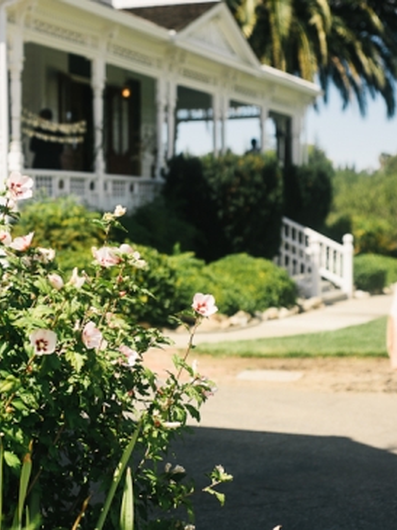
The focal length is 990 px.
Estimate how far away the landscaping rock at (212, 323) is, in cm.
1486.7
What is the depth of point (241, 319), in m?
15.36
